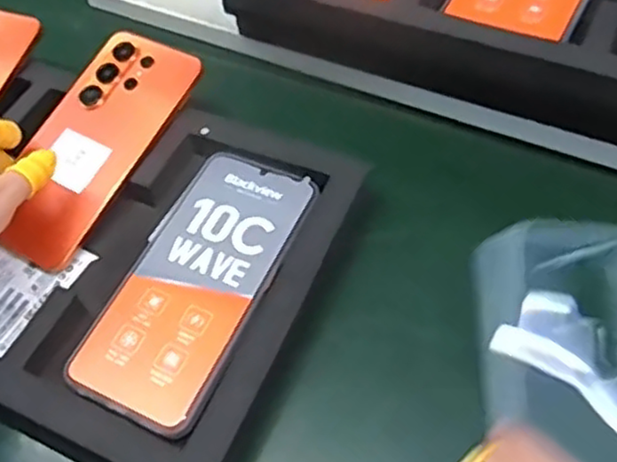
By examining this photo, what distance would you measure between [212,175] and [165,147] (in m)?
0.04

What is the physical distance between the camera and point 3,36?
0.51 metres

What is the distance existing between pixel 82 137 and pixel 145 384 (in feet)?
0.58

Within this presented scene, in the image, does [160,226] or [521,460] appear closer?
[521,460]

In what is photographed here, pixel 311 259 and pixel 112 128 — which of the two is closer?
pixel 311 259

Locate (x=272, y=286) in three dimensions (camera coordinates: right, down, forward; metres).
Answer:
(-0.020, 0.031, 0.395)

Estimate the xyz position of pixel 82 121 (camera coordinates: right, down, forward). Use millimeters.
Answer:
(-152, -73, 463)

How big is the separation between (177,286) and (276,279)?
57mm

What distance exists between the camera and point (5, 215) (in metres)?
0.38

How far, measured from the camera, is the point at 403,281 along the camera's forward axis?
42.4cm

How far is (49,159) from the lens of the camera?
414 mm

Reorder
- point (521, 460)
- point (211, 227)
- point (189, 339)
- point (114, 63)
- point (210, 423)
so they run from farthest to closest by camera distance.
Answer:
1. point (114, 63)
2. point (211, 227)
3. point (189, 339)
4. point (210, 423)
5. point (521, 460)

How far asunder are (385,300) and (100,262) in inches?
6.97

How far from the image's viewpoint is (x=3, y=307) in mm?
415

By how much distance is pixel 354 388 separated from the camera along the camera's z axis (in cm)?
39.4

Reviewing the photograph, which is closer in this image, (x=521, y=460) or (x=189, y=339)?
(x=521, y=460)

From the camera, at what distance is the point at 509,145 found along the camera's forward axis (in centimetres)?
47.8

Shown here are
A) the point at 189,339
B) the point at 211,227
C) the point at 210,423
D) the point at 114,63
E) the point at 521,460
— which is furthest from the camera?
the point at 114,63

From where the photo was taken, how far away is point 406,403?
1.261 feet

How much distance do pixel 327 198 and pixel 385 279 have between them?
60mm

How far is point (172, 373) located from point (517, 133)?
0.27 metres

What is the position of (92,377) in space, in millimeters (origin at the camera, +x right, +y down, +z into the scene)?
(-116, 79, 377)

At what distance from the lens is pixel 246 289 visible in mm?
399
